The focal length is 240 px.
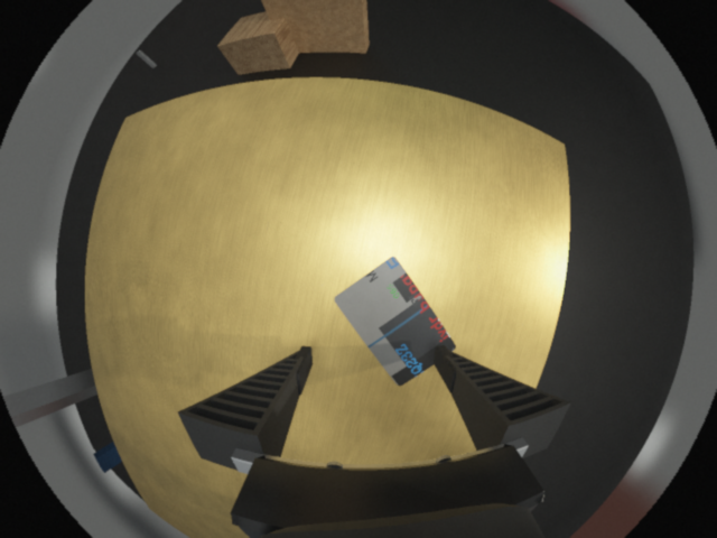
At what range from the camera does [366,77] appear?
1.01 m

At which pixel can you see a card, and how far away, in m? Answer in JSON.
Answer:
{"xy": [394, 321], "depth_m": 0.164}

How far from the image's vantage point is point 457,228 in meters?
0.16

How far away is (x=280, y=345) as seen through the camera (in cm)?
17.1

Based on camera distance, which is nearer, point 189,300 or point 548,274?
point 548,274

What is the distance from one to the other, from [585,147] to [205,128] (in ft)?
6.49

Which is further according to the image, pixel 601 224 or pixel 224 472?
pixel 601 224

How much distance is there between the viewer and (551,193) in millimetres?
156

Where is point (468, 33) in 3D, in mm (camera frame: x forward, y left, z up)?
(964, -817, 1747)

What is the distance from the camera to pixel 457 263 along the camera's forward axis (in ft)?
0.53

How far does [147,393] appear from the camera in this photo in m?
0.18

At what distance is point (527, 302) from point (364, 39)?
1537 mm

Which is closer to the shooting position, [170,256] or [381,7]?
[170,256]

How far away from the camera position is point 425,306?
163mm

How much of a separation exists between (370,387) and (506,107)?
1.56 meters

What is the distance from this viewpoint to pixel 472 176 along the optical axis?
162 millimetres

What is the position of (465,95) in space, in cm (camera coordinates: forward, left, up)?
(97.2, -60.0, 97.1)

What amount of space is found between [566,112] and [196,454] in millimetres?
2251
